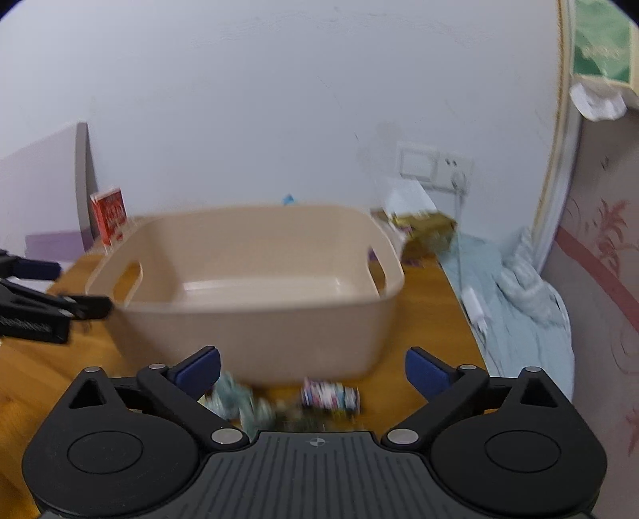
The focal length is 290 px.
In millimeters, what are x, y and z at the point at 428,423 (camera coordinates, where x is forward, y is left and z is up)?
(62, -27, -34)

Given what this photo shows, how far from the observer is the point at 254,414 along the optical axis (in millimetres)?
213

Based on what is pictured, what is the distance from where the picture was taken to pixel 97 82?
478 millimetres

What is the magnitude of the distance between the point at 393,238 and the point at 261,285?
0.232 m

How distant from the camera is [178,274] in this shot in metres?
0.407

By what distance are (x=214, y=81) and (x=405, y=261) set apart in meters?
0.533

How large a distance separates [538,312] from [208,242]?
0.592 m

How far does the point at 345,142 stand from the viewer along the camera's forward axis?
56.9 cm

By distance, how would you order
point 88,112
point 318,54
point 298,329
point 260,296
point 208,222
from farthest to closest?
point 88,112 → point 318,54 → point 260,296 → point 208,222 → point 298,329

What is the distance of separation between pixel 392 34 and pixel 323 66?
16.0 cm

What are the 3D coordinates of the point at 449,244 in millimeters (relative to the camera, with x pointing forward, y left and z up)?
(525, -253, 70)

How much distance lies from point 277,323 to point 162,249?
250mm

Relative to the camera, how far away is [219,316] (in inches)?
8.30

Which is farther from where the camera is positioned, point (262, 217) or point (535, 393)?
point (262, 217)

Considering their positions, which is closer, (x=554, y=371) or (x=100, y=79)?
(x=554, y=371)

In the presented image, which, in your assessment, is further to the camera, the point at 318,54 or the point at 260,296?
the point at 318,54

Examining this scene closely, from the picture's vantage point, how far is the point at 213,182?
0.638m

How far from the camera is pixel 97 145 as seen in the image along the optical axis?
0.580 meters

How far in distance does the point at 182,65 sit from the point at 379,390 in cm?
71.0

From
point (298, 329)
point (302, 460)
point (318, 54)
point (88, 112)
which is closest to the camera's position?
point (302, 460)

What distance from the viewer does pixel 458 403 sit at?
2.70 inches

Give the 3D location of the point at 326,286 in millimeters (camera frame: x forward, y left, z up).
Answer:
(417, -15, -7)

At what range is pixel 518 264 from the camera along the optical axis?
55.2 cm
